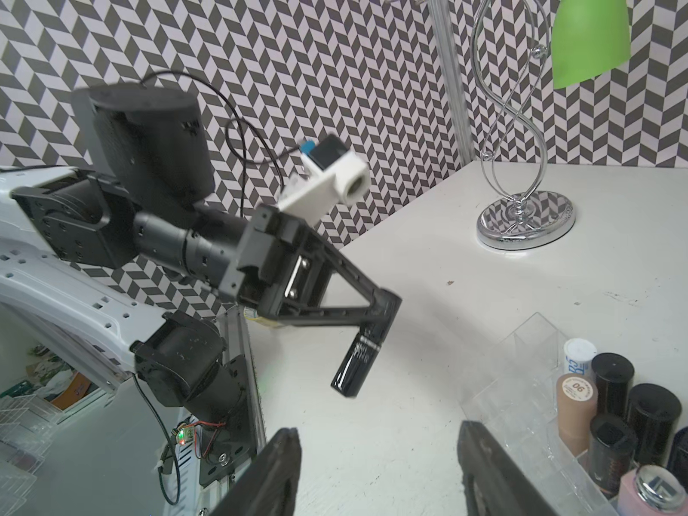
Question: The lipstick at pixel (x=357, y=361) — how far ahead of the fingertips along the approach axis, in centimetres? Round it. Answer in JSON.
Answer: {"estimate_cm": 9}

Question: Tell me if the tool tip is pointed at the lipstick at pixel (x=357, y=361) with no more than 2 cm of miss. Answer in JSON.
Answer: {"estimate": false}

